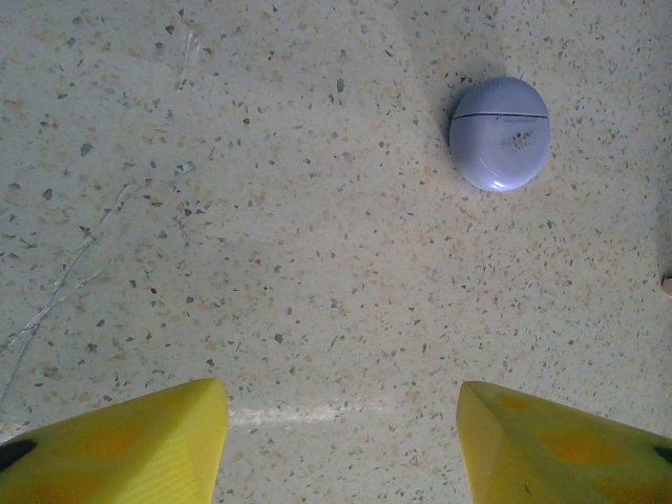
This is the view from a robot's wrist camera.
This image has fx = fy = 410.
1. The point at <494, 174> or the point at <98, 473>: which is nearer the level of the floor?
point at <494, 174>
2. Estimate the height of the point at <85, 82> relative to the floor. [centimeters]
0
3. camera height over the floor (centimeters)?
16
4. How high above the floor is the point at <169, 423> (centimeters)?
9
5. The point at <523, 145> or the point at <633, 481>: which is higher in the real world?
point at <633, 481>
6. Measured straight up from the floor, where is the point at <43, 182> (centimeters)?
0
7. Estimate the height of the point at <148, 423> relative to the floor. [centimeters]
8
